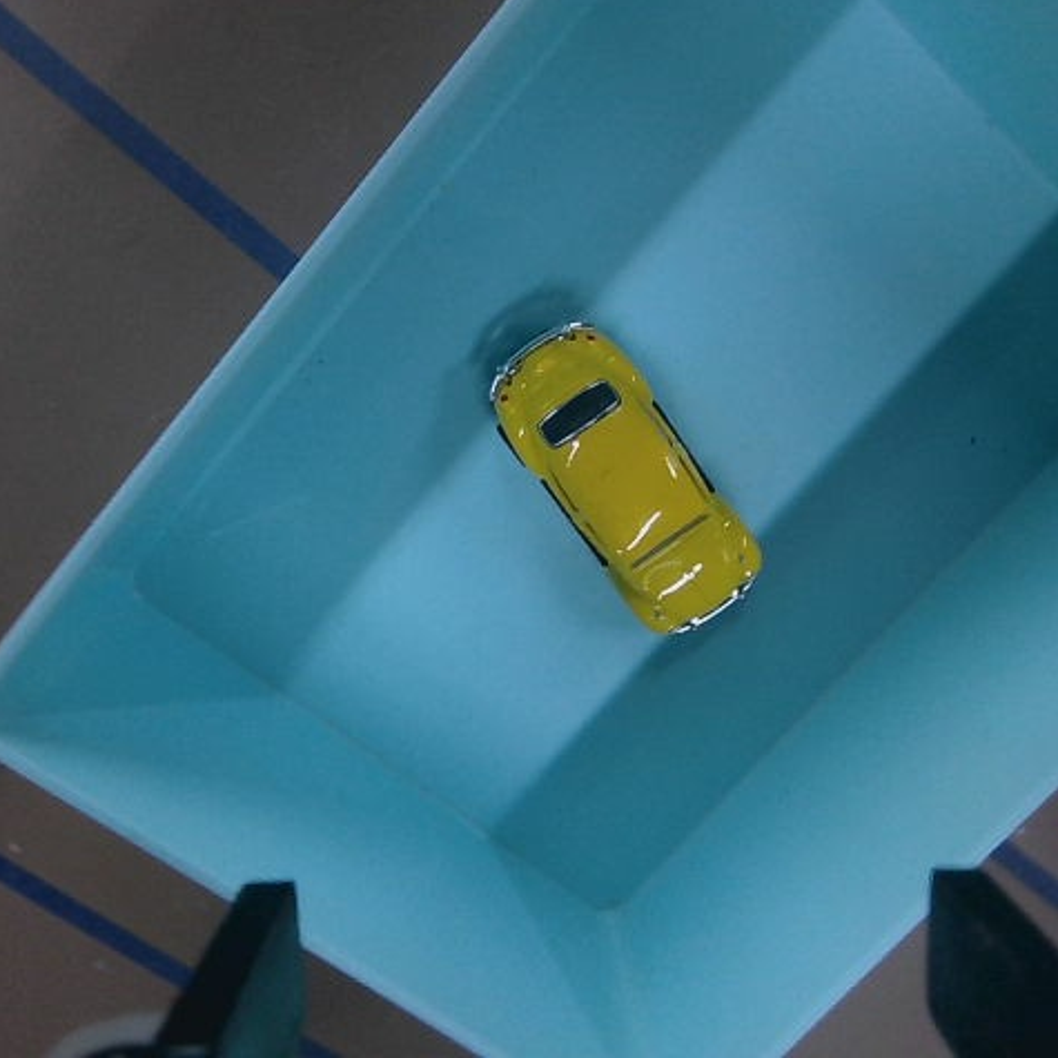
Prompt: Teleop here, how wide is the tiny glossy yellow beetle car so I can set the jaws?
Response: The estimated width of the tiny glossy yellow beetle car is 4.2 centimeters.

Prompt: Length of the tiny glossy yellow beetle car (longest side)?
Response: The real-world length of the tiny glossy yellow beetle car comes to approximately 10.8 centimeters.

